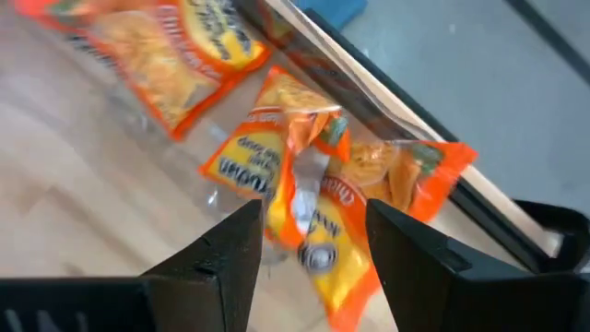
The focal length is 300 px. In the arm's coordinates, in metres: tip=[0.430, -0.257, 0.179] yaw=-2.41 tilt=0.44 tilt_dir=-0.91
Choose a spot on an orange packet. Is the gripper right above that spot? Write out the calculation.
Orange packet: at (295, 185)
Spot straight below the gripper: (306, 205)
Offset right in the image ~ -0.006 m
Offset up in the image ~ 0.011 m
Image right, in the arm's axes = (cos(yaw), sin(yaw)) = (cos(-2.41), sin(-2.41)) = (-0.744, -0.668)
Image up, in the arm's axes = (-sin(yaw), cos(yaw)) = (0.668, -0.744)
Move = offset right * image right + offset up * image up = -0.006 * (-0.744, -0.668) + 0.011 * (0.668, -0.744) = (0.012, -0.004) m
Target = tip + move = (0.430, -0.257) + (0.012, -0.004) = (0.442, -0.261) m
Distance to move = sqrt(0.012**2 + (-0.004)**2) = 0.013 m
Lined up (within 0.02 m)? 0.013 < 0.02, so yes
